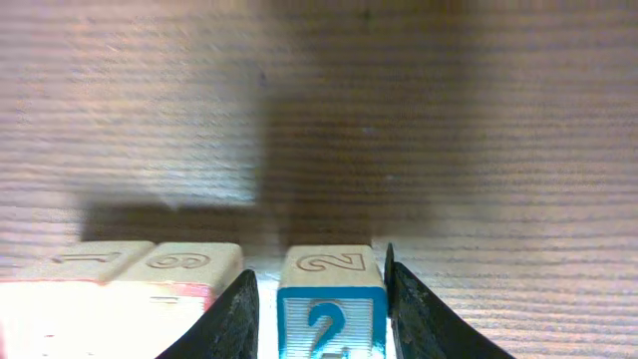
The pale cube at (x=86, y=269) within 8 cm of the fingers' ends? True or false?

True

